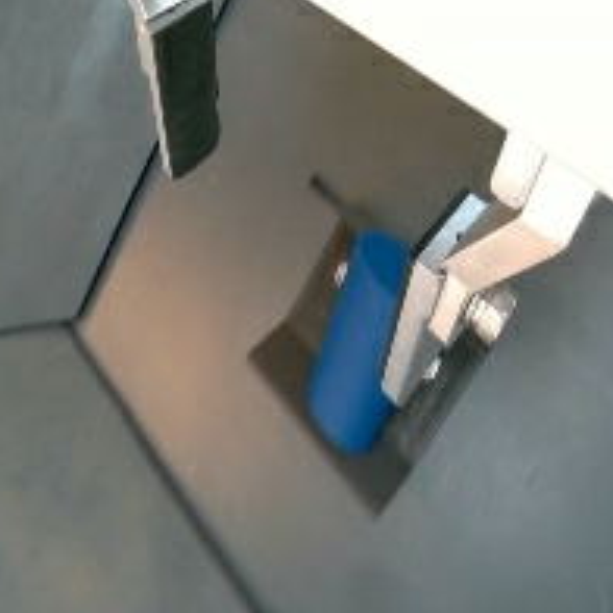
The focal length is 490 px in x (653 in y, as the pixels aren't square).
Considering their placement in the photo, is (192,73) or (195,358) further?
(195,358)

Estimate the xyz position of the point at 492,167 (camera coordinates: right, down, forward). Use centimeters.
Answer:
(11.8, -6.6, 32.5)

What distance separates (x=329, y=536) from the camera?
351mm

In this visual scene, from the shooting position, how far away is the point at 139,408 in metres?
0.420

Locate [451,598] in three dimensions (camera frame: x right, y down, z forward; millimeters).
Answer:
(94, 143, 319)

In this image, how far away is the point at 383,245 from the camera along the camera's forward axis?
0.271 m

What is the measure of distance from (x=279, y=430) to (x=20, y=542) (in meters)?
0.213

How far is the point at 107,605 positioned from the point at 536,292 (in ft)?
1.110

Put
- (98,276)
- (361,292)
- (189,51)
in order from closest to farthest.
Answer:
(189,51) < (361,292) < (98,276)

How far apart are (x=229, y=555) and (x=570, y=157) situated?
0.363m

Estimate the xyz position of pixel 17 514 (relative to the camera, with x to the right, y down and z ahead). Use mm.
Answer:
(-230, 124, 362)

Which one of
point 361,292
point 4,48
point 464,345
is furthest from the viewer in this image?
point 4,48

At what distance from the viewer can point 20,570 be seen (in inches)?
13.53

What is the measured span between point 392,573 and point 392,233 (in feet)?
0.577

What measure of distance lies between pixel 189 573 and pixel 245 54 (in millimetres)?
312

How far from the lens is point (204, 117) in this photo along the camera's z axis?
0.157 m

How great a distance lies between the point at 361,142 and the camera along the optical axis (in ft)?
1.175

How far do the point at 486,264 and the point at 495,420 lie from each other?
235 millimetres

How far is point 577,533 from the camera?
29.6 cm

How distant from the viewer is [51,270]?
16.91 inches

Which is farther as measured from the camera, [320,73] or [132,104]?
[132,104]

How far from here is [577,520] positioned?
0.297 meters
